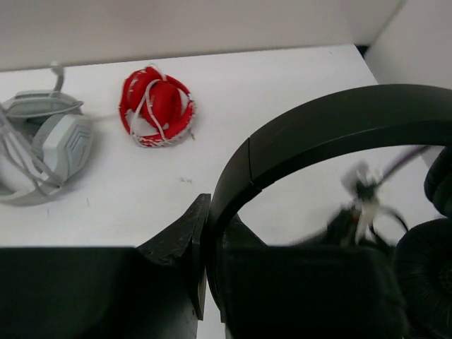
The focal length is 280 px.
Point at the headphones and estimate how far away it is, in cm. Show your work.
Location: (151, 93)
Edges: (127, 77), (181, 136)
Size in pixels = √((181 − 127)² + (136 − 77)²) = 80 px
Real size ≈ 14.9 cm
Depth = focal length × real size / size in pixels = 280 × 14.9 / 80 = 52.1 cm
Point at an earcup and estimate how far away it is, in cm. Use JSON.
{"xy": [422, 260], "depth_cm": 15.1}
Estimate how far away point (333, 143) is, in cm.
6.8
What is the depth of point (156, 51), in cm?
62.4
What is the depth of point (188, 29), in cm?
59.2
